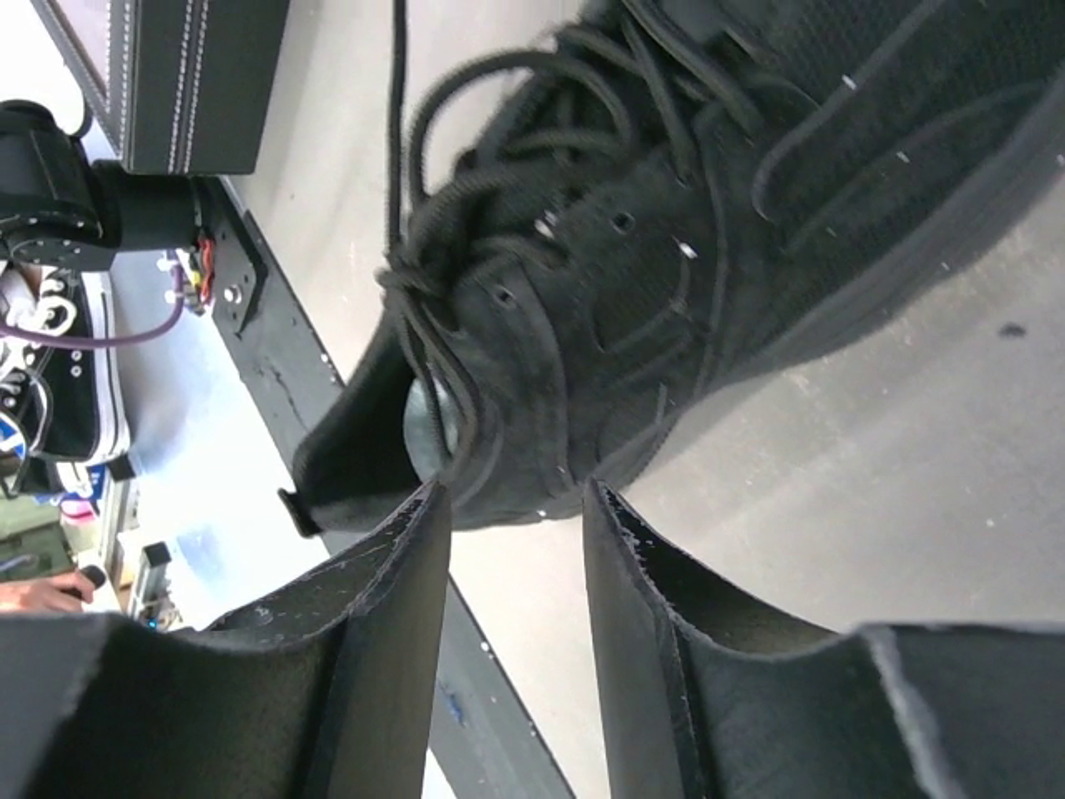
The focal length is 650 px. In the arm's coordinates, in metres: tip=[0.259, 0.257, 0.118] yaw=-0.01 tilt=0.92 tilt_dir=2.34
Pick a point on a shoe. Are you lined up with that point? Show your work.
Shoe: pixel (716, 187)
Where the gripper would land if it went straight down: (648, 437)
Offset right in the image: about 0.029 m
Offset up in the image: about 0.067 m
Image right, in the arm's axes = (cos(yaw), sin(yaw)) = (cos(-0.01), sin(-0.01)) = (1.000, -0.010)
Image up, in the arm's axes = (-sin(yaw), cos(yaw)) = (0.010, 1.000)
Move = offset right * image right + offset up * image up = 0.029 * (1.000, -0.010) + 0.067 * (0.010, 1.000) = (0.030, 0.067) m
New position = tip + move = (0.259, 0.257) + (0.030, 0.067) = (0.289, 0.324) m
Length of the move = sqrt(0.030^2 + 0.067^2) = 0.073 m
Lined up (within 0.02 m)? 0.073 >= 0.02, so no
